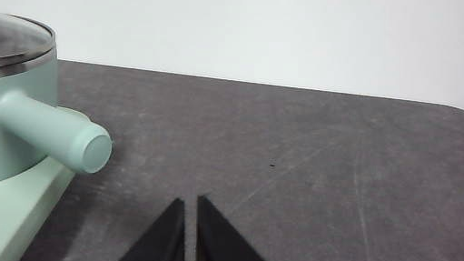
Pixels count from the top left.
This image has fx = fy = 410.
Depth estimate for the nudged handle @ [61, 132], please.
(a) 20.4 inches
(b) 9.7 inches
(c) 4.6 inches
-> (b) 9.7 inches
How much jaw opening does the nudged handle @ [61, 132] require?
(a) 2.5 inches
(b) 1.2 inches
(c) 0.5 inches
(d) 0.3 inches
-> (b) 1.2 inches
